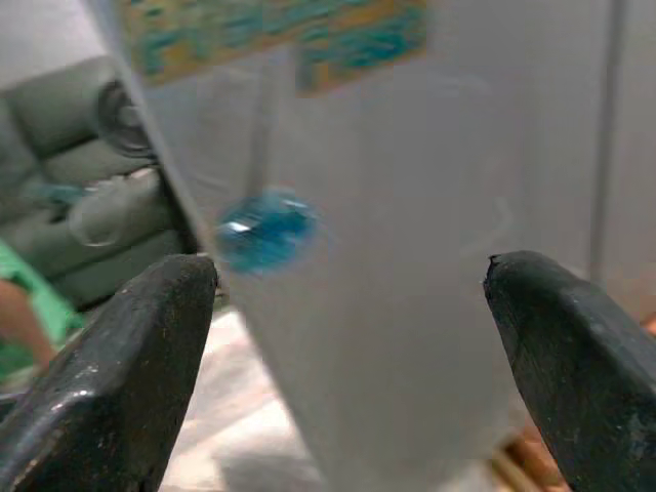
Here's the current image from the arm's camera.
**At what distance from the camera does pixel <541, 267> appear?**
The camera is 8.2 centimetres from pixel <541, 267>.

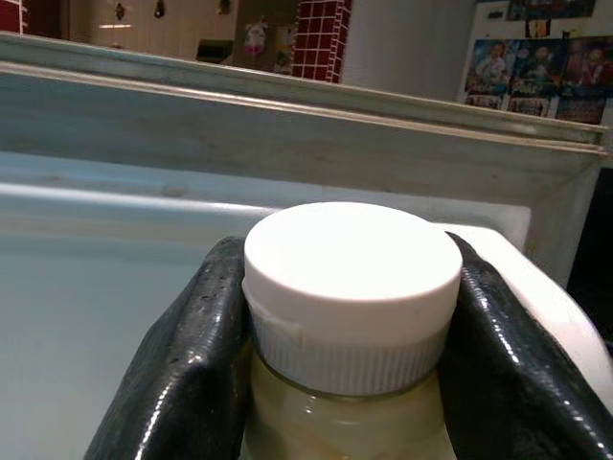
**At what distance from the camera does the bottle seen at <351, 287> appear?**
The camera is 5.8 centimetres from the bottle seen at <351, 287>.

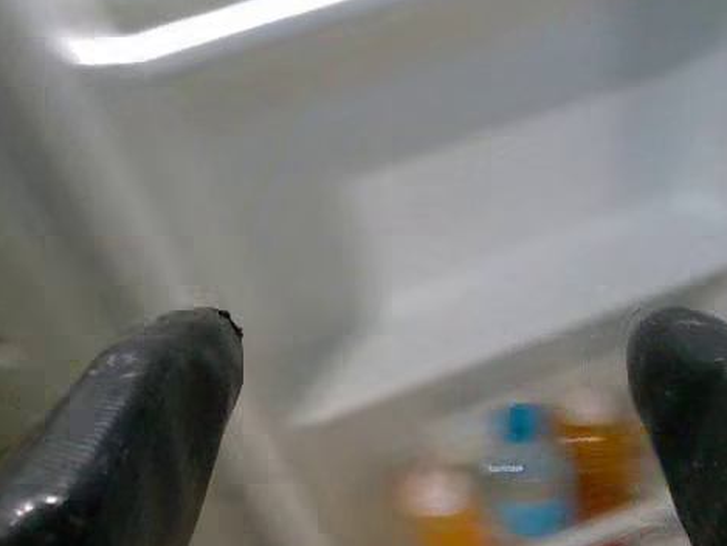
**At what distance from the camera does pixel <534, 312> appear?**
The camera is 39.8 centimetres from pixel <534, 312>.

